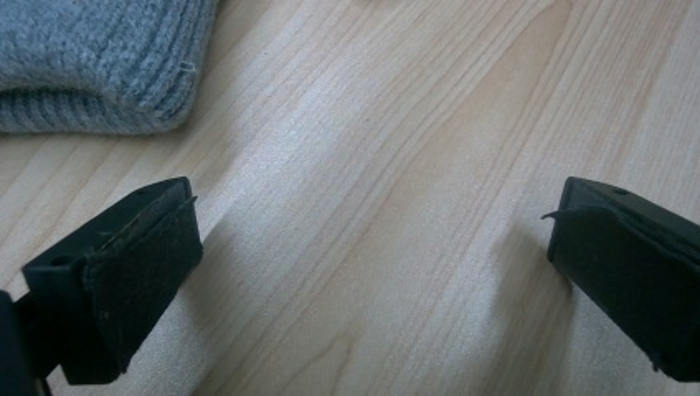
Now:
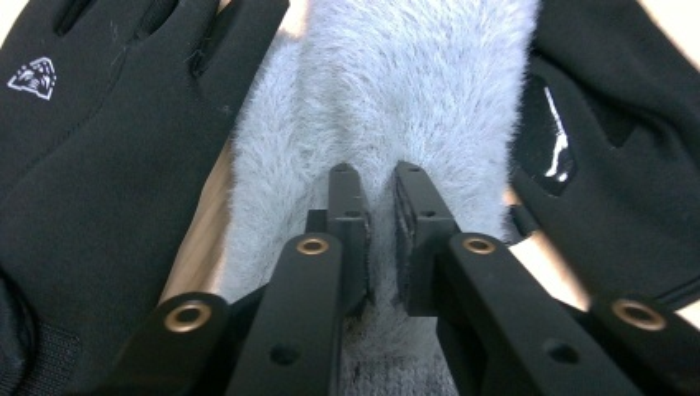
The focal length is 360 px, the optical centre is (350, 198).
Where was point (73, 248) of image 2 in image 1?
out of view
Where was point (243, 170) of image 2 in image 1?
out of view
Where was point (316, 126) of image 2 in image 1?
out of view
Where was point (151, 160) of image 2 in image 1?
out of view
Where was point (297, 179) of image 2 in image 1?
out of view
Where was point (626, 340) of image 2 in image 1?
on the gripper
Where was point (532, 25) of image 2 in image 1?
out of view
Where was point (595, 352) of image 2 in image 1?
on the gripper
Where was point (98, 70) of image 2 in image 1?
out of view
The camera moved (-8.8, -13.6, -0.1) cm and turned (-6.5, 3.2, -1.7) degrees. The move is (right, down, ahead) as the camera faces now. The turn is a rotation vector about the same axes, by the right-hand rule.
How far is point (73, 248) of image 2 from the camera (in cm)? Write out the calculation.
In image 1: out of view, so can't triangulate
Estimated depth ≈ 10.4 cm
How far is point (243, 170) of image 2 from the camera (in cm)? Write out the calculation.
In image 1: out of view, so can't triangulate
Estimated depth ≈ 11.7 cm
